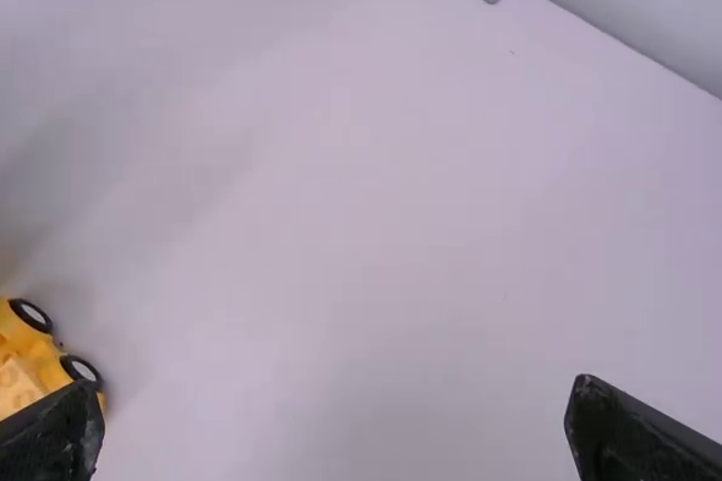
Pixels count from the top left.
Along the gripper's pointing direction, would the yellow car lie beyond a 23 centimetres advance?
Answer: no
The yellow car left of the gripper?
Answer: yes
